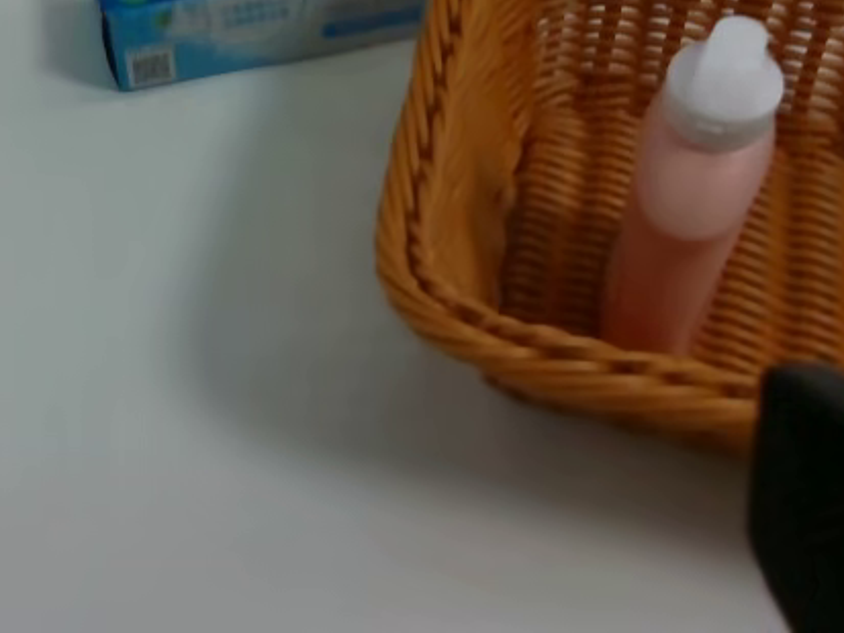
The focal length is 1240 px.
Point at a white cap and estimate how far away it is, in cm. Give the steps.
Location: (724, 82)
Edge pixels: (675, 127), (769, 56)
Span in pixels = √((769 - 675)² + (127 - 56)²) = 118 px
Actual span ≈ 3.0 cm
Depth = focal length · actual span / span in pixels = 1240 · 3.0 / 118 = 31.5 cm
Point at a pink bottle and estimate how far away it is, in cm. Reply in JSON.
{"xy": [708, 131], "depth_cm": 32.9}
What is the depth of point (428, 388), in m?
0.393
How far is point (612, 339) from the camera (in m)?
0.383
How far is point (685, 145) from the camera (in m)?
0.333
